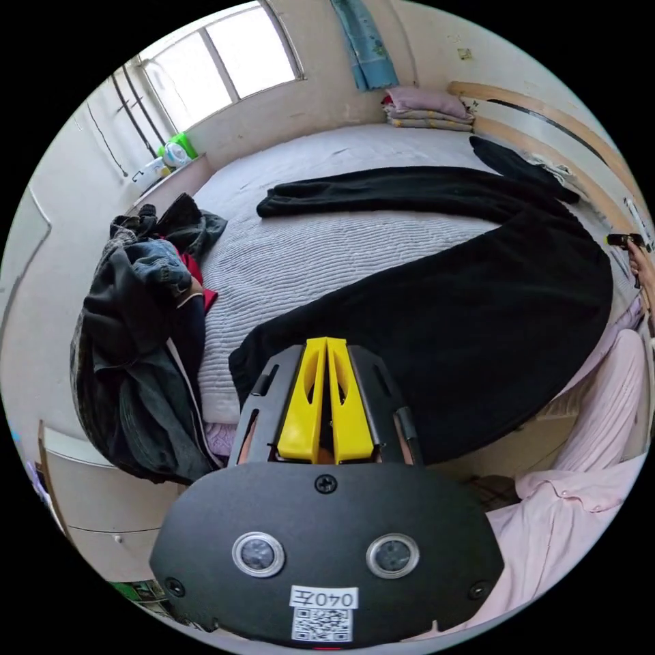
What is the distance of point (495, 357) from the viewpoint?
0.164 m

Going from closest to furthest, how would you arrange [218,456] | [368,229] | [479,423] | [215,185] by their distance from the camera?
[479,423] → [218,456] → [368,229] → [215,185]

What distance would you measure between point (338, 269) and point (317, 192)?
0.955ft

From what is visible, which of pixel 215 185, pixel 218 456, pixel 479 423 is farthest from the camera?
pixel 215 185

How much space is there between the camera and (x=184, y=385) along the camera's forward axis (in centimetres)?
21.0

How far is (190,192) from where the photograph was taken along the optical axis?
1011mm

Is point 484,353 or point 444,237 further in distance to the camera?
point 444,237

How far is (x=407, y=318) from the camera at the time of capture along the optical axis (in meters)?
0.204

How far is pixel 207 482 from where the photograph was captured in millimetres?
42

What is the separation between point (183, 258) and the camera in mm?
307

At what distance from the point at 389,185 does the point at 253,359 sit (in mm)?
466

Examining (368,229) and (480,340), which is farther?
(368,229)

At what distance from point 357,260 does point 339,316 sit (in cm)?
10.5

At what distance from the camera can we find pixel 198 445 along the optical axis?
0.200 meters

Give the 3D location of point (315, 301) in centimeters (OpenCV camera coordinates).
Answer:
(-1.7, -3.9, 22.8)

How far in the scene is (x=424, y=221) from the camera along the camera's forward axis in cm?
28.6

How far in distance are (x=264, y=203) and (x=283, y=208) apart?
0.209 ft

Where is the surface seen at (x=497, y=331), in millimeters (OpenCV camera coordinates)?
(199, -3, 175)

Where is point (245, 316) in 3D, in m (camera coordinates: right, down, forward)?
(-0.123, -0.025, 0.267)

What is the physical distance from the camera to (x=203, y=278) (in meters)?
0.354

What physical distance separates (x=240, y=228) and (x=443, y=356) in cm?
52.3

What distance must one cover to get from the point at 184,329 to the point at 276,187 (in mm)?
441
